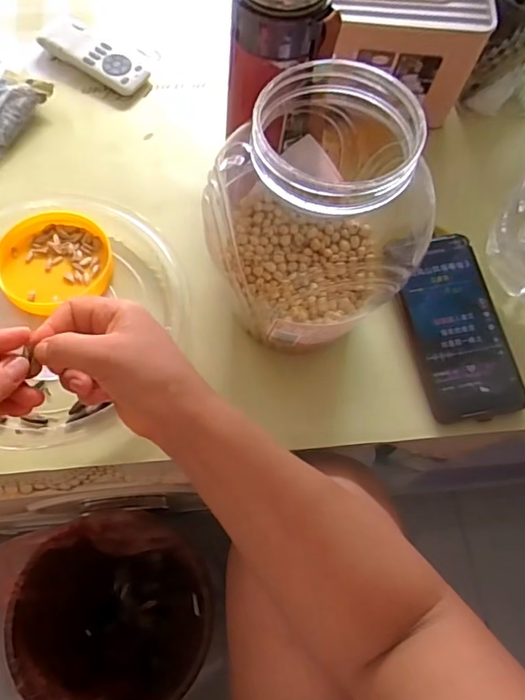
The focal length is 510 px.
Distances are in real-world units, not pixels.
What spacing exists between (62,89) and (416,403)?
0.470 metres

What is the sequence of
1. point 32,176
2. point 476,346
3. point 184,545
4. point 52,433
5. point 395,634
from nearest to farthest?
point 395,634, point 52,433, point 476,346, point 32,176, point 184,545

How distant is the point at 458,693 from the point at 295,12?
0.404 m

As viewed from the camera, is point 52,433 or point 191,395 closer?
point 191,395

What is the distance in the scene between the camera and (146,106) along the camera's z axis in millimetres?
556

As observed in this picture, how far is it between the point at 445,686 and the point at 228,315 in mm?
302

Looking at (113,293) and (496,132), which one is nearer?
(113,293)

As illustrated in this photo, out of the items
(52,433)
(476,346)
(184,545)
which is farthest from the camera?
(184,545)

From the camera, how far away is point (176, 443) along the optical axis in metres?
0.318

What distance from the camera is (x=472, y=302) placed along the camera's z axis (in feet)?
1.488

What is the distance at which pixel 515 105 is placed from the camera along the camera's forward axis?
23.89 inches

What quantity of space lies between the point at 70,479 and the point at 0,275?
18.4 cm

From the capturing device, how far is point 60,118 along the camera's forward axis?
1.734ft

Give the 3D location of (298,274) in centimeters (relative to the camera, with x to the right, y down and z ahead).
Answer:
(2.7, -5.7, 41.8)

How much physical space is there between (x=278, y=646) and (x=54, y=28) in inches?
25.32

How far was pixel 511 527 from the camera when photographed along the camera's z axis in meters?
1.015

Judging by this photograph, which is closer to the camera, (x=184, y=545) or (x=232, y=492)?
(x=232, y=492)

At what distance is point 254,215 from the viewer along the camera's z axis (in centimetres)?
42.0

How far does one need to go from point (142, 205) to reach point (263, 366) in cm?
20.5

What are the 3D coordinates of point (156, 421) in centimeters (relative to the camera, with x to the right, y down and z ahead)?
(-6.7, 4.6, 31.4)

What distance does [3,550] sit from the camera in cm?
55.3

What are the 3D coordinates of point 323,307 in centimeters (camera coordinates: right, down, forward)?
(4.7, -3.1, 41.3)

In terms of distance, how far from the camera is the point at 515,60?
530 millimetres
